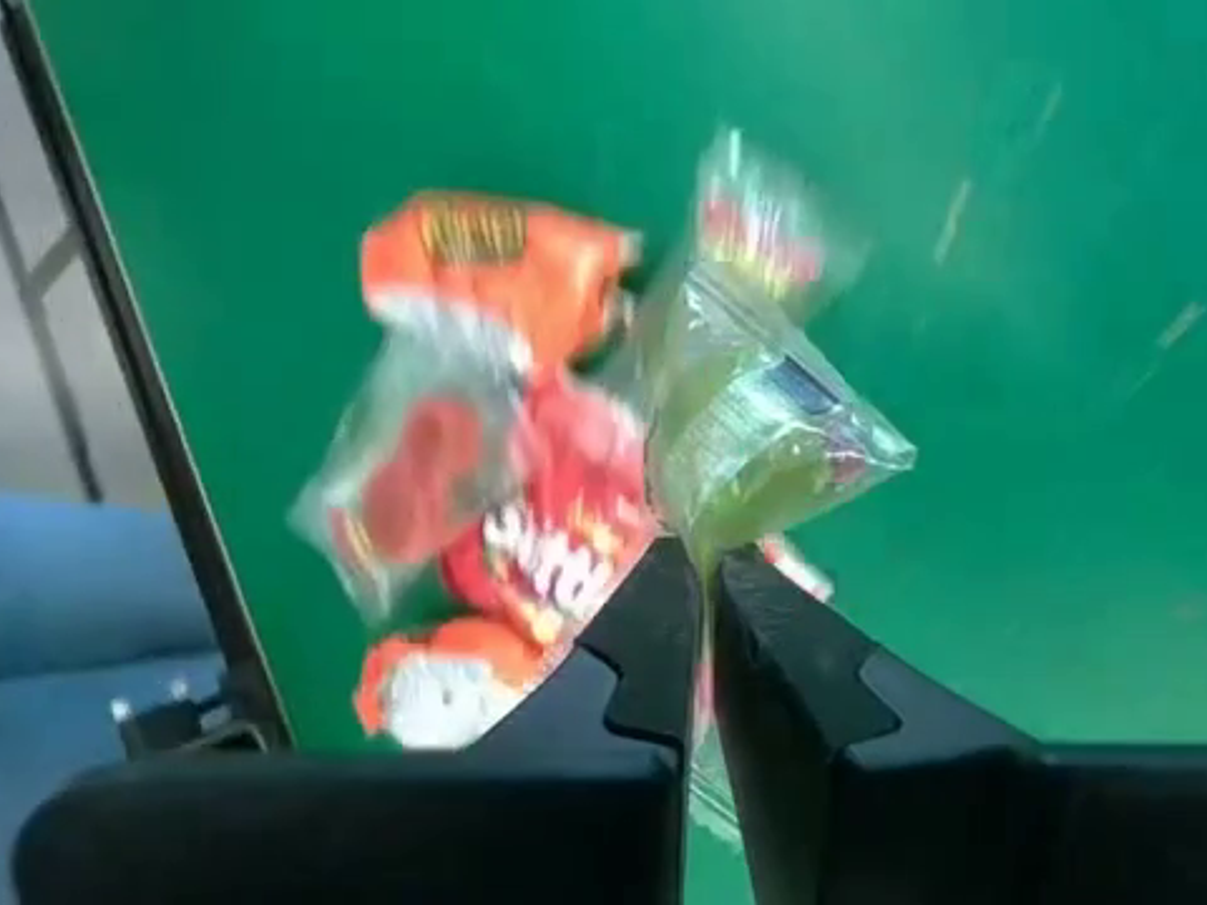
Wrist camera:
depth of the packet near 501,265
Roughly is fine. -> 18 centimetres
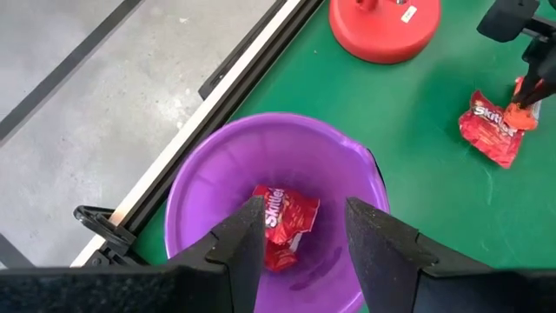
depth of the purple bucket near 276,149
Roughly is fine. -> 27 centimetres
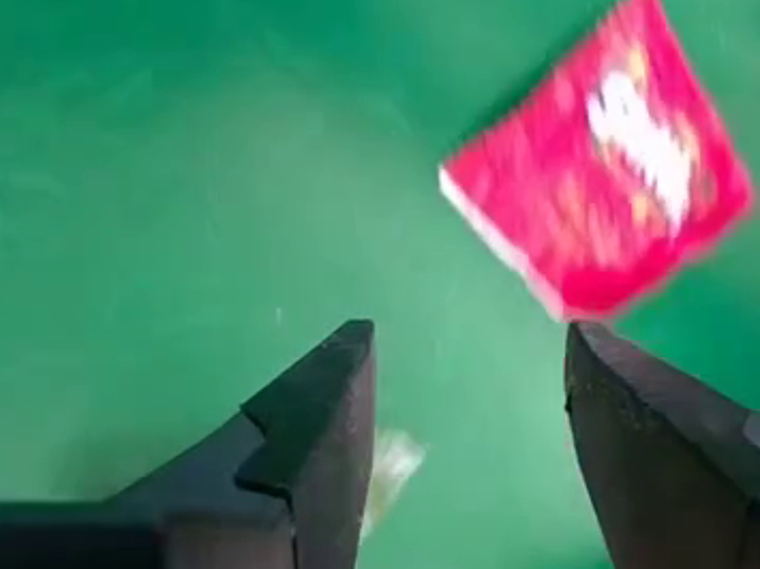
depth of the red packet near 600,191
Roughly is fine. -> 20 centimetres
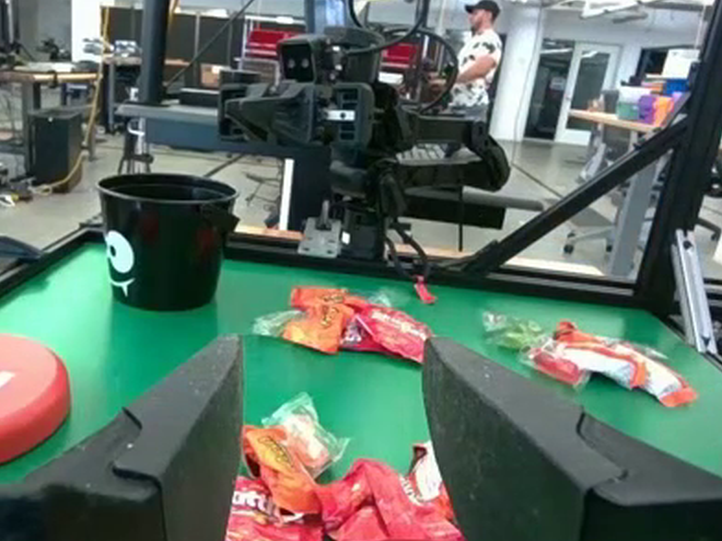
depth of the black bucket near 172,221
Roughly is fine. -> 56 centimetres
